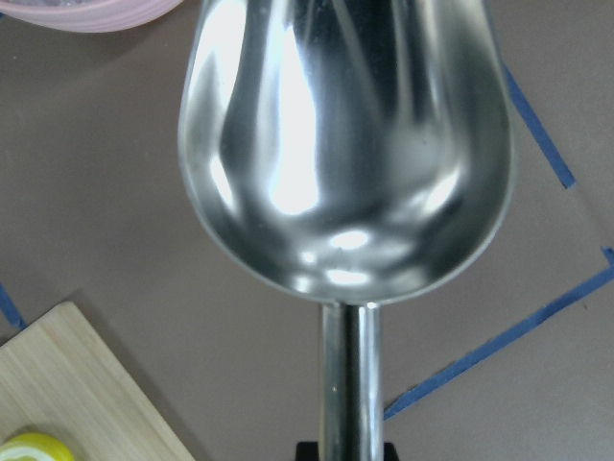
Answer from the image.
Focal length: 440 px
Need depth of the spot at (590, 439) from the camera. In cm, please.
=> 33.5 cm
How far is the spot at (590, 439) located from the spot at (287, 423)? In cm, please.
=> 23.1 cm
What's the range from the camera to the spot at (451, 294)? In cm, please.
=> 33.0 cm
